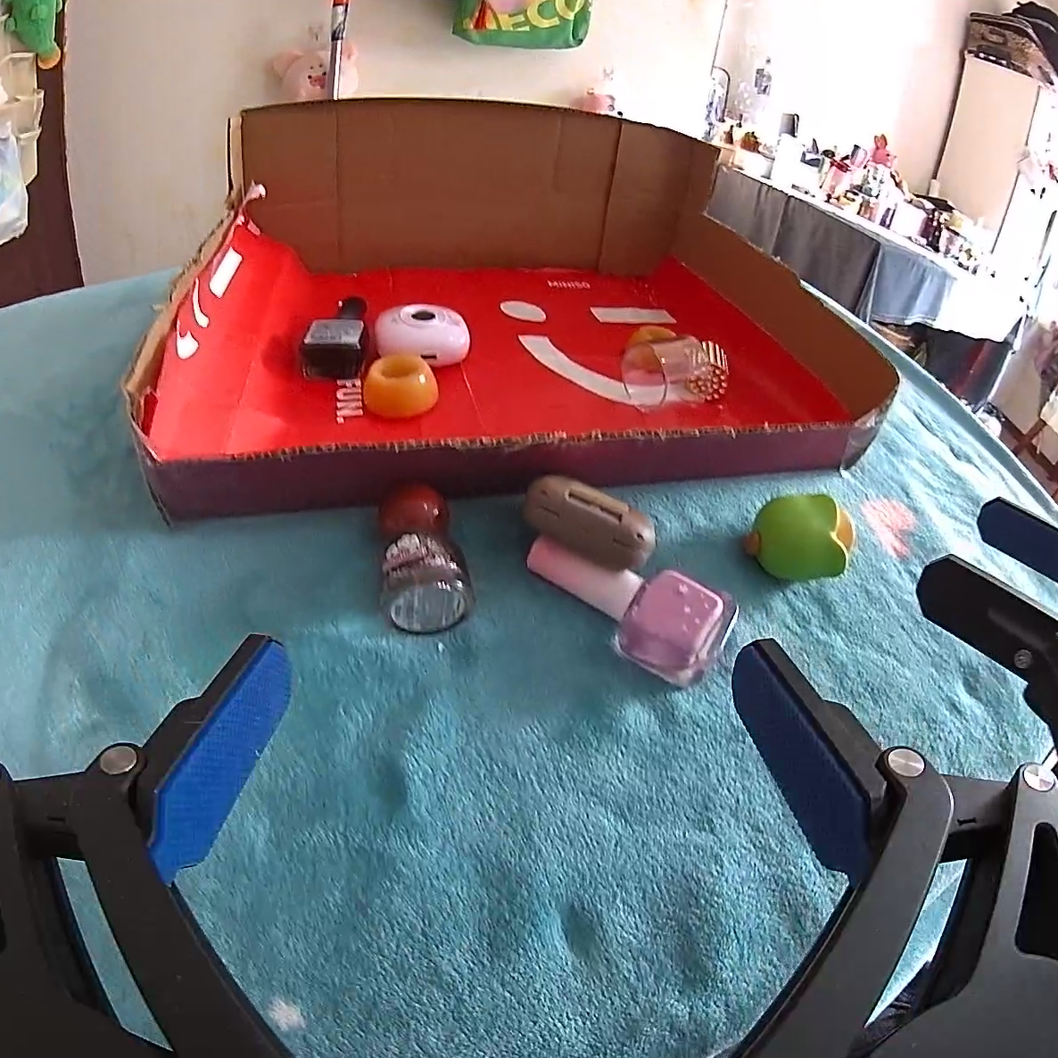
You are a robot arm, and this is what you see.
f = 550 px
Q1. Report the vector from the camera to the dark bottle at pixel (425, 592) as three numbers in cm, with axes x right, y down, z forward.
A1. [-2.5, 3.2, 16.7]

